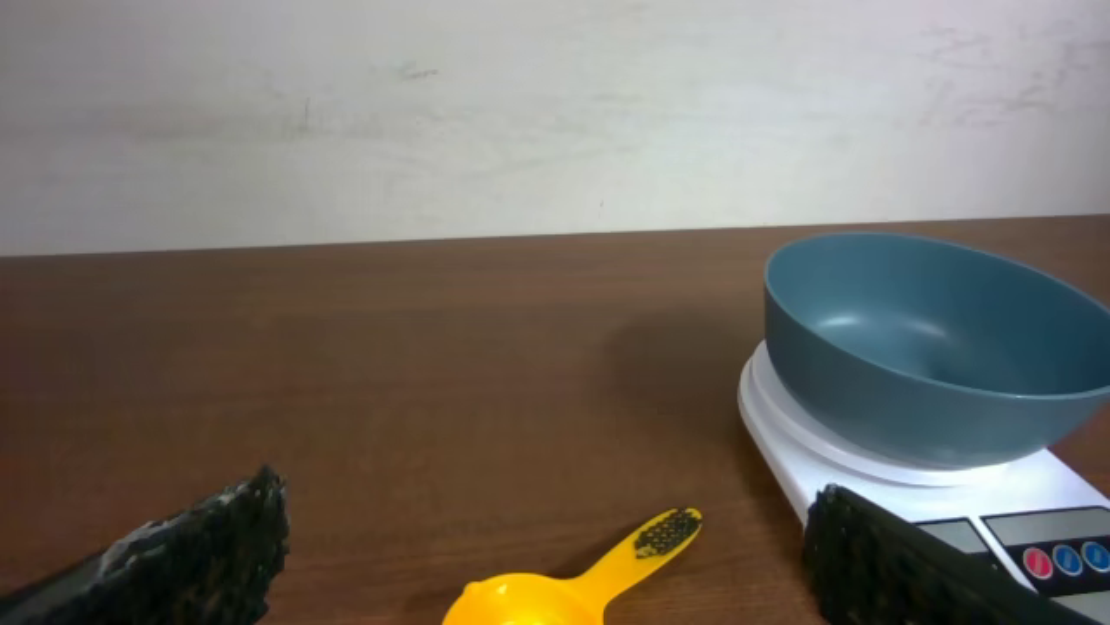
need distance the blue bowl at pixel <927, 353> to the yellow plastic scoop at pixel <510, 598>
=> 29.9 centimeters.
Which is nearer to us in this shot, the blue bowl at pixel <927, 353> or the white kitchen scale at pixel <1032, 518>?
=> The white kitchen scale.
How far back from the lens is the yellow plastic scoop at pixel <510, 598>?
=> 22.6 centimeters.
